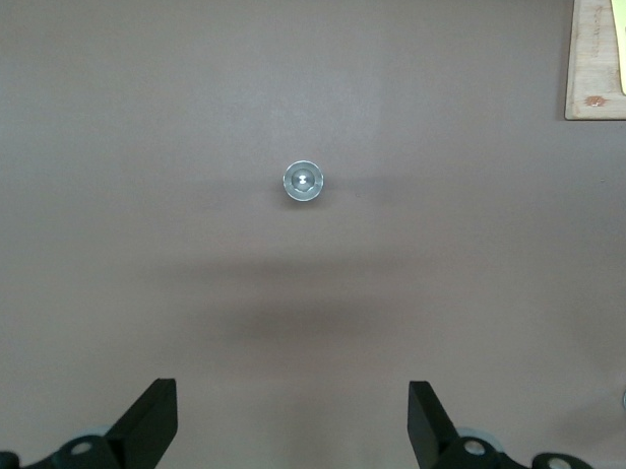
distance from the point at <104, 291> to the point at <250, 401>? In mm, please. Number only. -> 289
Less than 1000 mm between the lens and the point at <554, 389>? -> Yes
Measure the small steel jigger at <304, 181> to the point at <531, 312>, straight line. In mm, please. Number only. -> 429
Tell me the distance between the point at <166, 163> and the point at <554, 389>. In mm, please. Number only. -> 733
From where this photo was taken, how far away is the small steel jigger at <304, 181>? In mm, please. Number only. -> 578
